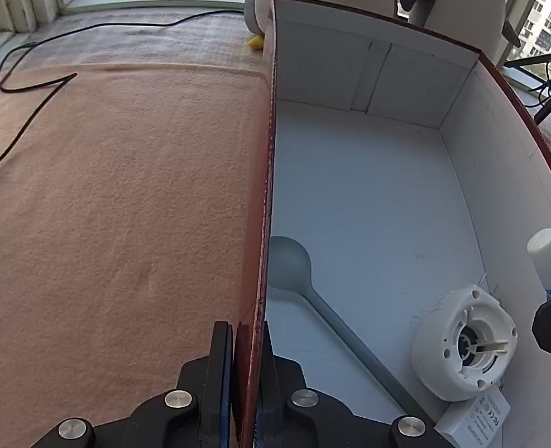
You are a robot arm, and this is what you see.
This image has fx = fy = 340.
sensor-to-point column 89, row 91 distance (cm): 28.2
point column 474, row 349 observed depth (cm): 15.7
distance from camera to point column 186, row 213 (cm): 22.0
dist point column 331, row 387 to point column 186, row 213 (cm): 14.1
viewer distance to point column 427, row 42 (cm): 23.9
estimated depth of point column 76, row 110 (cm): 26.5
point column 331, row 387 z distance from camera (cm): 17.2
